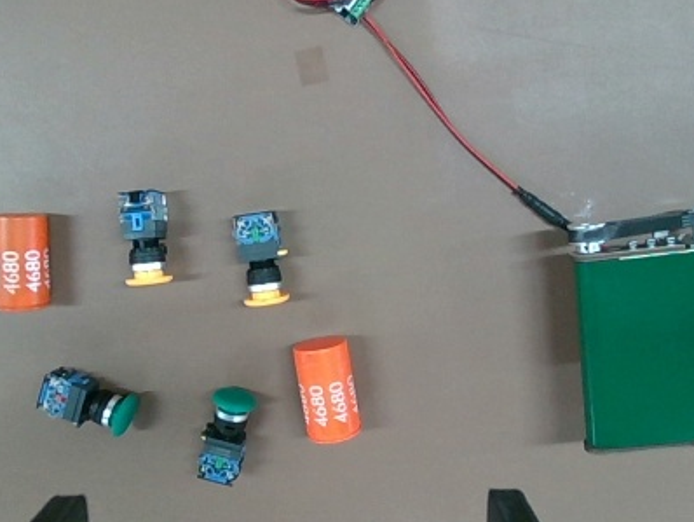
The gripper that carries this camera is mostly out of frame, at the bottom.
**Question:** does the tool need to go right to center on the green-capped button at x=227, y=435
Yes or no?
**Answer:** No

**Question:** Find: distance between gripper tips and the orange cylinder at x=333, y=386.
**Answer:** About 396 mm from the orange cylinder at x=333, y=386.

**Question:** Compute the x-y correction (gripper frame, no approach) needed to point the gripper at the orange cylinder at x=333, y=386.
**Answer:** Shift 9 mm right and 83 mm down.

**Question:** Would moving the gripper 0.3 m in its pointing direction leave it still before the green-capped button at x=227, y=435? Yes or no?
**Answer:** Yes

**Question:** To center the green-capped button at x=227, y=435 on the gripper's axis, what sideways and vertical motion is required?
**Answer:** You'd move 83 mm left and 132 mm down.

